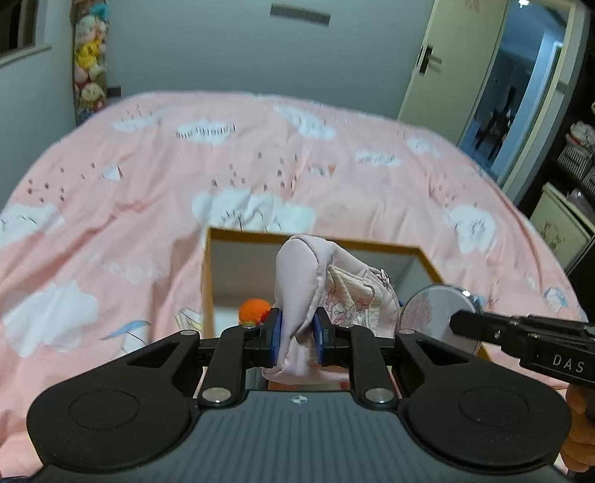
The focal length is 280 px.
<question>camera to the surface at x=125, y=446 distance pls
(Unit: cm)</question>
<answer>3.6 cm</answer>
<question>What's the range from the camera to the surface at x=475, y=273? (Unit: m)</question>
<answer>0.419 m</answer>
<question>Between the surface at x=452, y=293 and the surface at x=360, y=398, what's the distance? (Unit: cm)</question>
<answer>15.3 cm</answer>
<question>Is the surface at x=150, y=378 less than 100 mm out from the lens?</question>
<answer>yes</answer>
